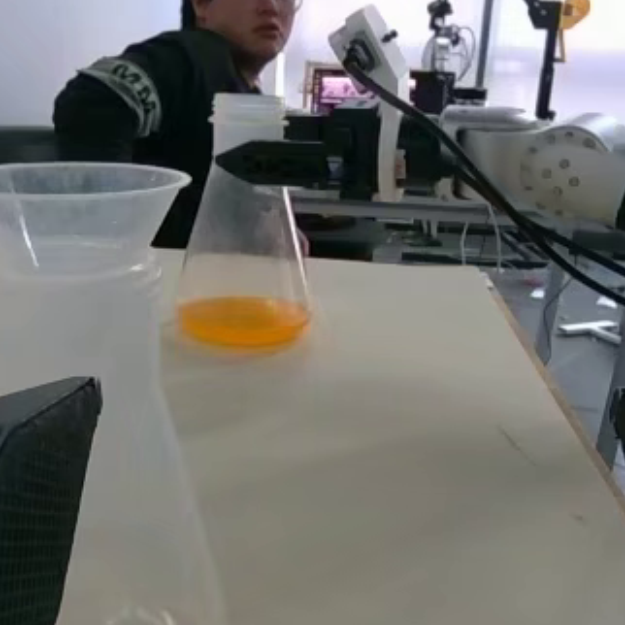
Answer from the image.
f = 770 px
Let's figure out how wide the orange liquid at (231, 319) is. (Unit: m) 0.03
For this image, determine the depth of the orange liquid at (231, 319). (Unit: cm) 45
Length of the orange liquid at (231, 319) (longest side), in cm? 8
